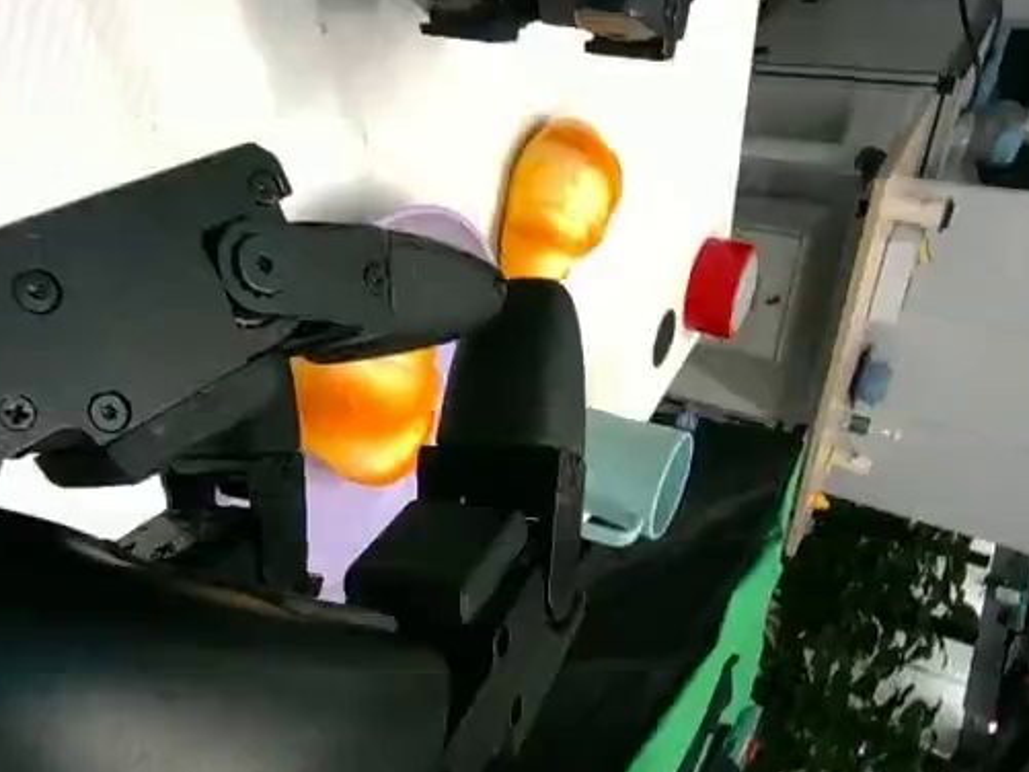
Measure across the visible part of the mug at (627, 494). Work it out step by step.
Actual span ~ 8.8 cm
Endpoints: (617, 547), (641, 424)
Apparent span = sqrt((641 - 617)**2 + (547 - 424)**2) = 125 px
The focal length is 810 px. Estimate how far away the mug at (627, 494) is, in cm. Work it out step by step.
Depth = focal length * actual span / apparent span = 810 * 8.8 / 125 = 57.0 cm
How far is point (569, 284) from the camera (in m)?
0.539
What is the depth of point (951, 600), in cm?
405.0
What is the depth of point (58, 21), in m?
0.205
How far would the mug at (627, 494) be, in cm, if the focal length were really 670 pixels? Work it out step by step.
Depth = focal length * actual span / apparent span = 670 * 8.8 / 125 = 47.2 cm
